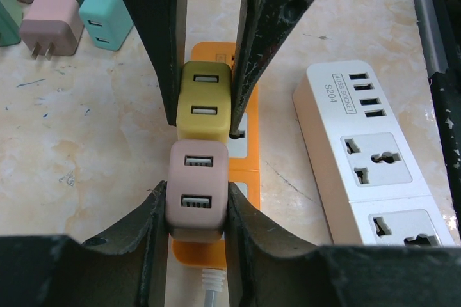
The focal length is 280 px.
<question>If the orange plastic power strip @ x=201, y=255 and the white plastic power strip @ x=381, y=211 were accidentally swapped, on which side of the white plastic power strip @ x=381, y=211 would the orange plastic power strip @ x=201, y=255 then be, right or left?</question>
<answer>right</answer>
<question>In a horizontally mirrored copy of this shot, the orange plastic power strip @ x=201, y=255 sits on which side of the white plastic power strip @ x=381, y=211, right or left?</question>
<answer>right</answer>
